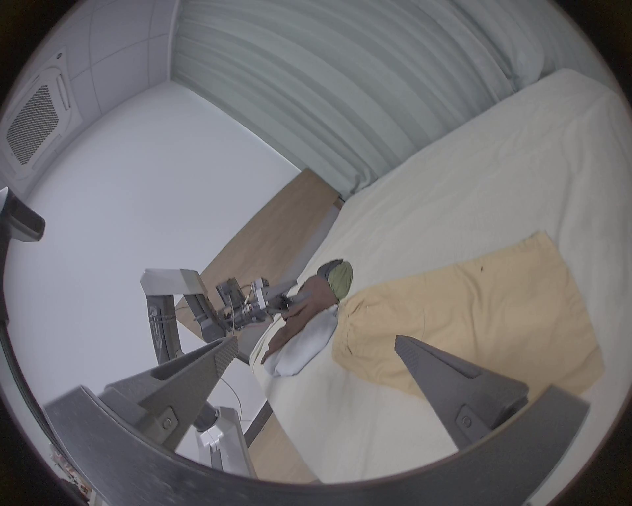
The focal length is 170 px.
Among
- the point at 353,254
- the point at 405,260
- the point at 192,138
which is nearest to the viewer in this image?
the point at 405,260

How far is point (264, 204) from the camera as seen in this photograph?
122.9cm

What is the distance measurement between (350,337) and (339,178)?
127.2 cm

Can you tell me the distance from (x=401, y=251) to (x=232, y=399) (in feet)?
4.151

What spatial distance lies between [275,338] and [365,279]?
15.91 inches

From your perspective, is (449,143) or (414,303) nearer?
(414,303)

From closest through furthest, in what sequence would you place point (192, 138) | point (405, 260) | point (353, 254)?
point (405, 260) → point (353, 254) → point (192, 138)

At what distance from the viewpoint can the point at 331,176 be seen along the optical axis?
135.4 centimetres

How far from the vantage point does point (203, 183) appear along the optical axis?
1.050 m

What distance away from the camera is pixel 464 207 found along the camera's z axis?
1.156 feet

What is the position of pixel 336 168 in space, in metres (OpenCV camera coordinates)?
(0.169, -0.690, 1.304)

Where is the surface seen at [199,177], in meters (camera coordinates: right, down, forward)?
(-0.853, -0.557, 1.046)

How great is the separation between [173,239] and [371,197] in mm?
1287

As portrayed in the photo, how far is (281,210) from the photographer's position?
1.220 meters

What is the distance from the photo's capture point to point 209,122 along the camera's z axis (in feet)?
3.784

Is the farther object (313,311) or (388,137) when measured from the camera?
(388,137)

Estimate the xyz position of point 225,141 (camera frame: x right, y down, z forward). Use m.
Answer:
(-0.771, -0.961, 1.198)

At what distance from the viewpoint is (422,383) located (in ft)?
0.204

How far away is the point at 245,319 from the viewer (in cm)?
37.8

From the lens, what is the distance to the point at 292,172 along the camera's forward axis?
1431mm

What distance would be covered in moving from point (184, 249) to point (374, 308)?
110.4cm

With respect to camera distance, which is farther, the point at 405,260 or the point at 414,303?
the point at 405,260

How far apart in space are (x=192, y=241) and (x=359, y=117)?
1.343m
